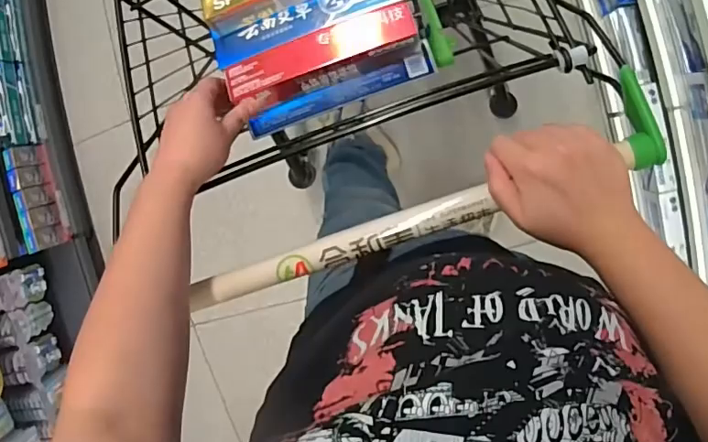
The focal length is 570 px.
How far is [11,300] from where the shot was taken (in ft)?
3.786

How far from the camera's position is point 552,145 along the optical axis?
0.413 metres

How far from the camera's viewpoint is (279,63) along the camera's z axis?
56.1 cm

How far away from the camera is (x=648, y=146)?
431 millimetres

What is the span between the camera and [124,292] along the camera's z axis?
0.399 metres

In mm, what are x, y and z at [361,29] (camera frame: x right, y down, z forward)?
(6, -193, 545)

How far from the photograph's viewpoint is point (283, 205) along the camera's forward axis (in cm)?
132.4

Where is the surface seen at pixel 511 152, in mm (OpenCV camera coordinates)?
(125, -56, 438)

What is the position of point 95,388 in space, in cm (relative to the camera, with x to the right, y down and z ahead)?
(-18.1, 11.3, 35.0)

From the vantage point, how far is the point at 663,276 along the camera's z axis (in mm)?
379

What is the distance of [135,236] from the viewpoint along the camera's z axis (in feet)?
1.422

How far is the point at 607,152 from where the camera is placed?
1.368 ft
